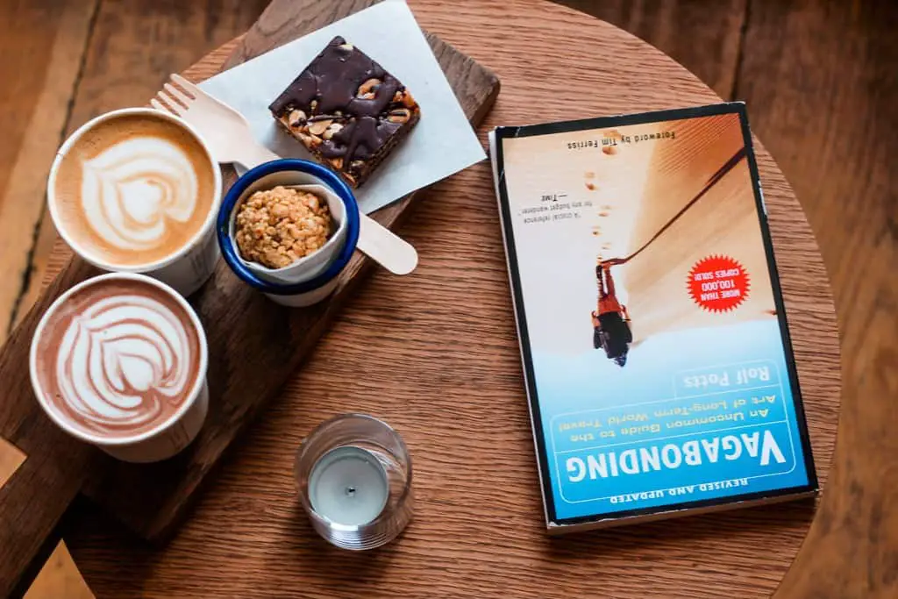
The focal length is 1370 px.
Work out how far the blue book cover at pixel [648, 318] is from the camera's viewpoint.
Looks like 27.3 inches.
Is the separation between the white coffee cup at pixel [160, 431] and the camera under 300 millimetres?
Nope
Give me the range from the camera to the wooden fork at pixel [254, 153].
Around 27.2 inches.
